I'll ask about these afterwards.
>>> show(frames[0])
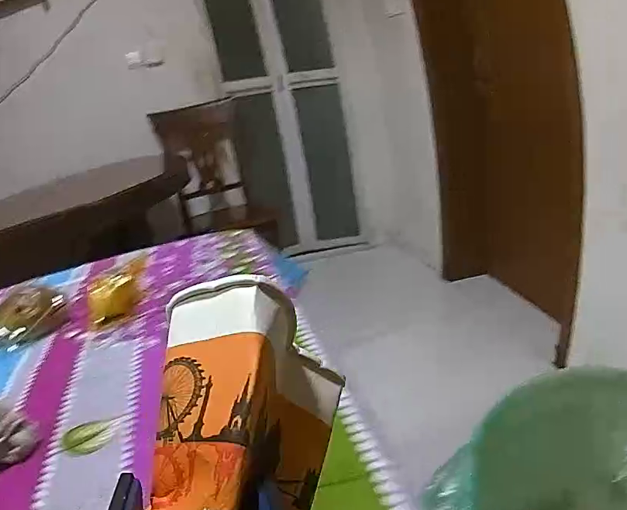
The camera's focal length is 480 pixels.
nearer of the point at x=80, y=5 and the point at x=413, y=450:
the point at x=413, y=450
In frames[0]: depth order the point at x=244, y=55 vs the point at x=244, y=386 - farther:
the point at x=244, y=55
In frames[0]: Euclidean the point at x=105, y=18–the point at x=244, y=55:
2.4 feet
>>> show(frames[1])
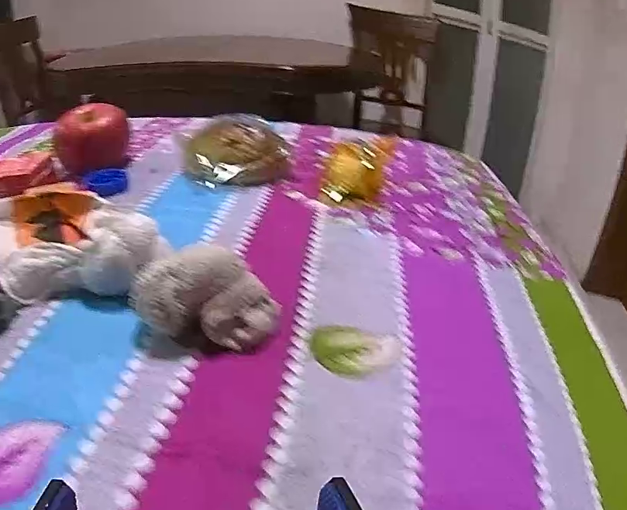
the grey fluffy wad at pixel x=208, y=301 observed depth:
0.7 feet
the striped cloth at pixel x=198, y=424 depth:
0.6 feet
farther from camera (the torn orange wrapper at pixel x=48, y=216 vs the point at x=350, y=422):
the torn orange wrapper at pixel x=48, y=216
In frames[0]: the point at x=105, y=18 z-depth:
6.8 feet
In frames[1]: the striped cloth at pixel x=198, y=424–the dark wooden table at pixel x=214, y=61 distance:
3.9 feet
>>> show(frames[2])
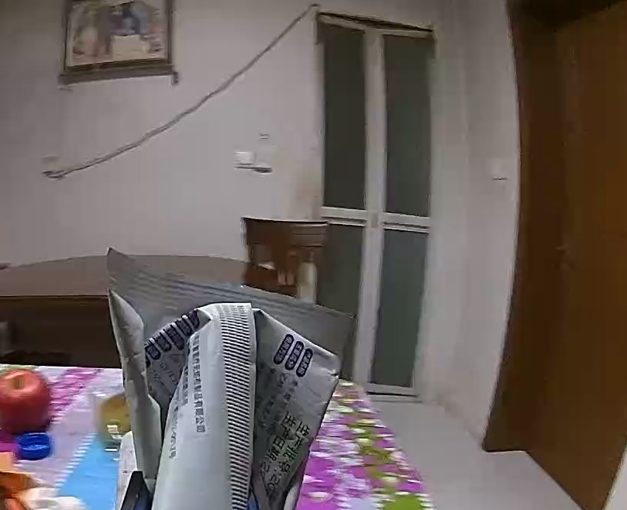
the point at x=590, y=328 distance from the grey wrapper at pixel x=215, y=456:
6.9 feet
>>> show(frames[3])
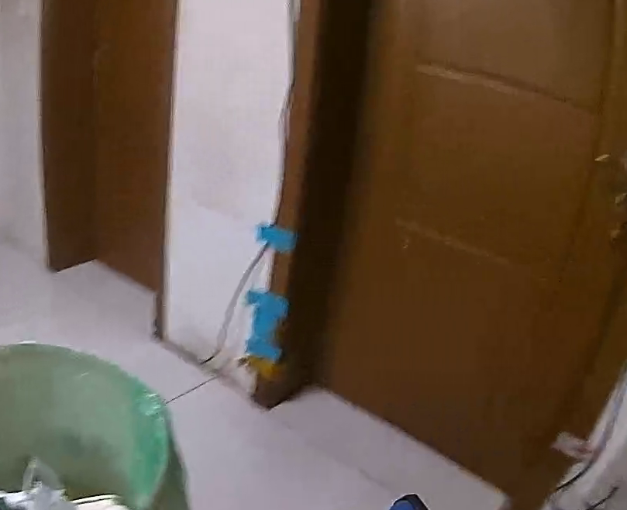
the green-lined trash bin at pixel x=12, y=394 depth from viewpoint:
1.1 feet
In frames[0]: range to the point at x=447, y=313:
6.6 feet
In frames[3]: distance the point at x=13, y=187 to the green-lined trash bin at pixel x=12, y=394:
7.7 feet
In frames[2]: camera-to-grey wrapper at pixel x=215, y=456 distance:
0.3 feet
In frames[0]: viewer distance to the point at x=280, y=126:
8.5 feet
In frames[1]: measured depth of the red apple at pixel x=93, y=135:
1.3 feet
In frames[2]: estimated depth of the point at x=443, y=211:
8.7 feet
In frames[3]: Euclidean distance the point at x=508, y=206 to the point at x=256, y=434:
3.1 feet
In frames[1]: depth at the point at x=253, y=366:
0.7 feet
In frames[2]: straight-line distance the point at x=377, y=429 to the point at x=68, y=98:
7.9 feet
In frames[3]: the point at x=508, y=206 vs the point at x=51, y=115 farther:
the point at x=51, y=115
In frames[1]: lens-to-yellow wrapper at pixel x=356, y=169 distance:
1.3 feet
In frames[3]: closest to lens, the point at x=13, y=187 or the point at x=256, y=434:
the point at x=256, y=434
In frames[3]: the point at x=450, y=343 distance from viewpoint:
4.3 feet
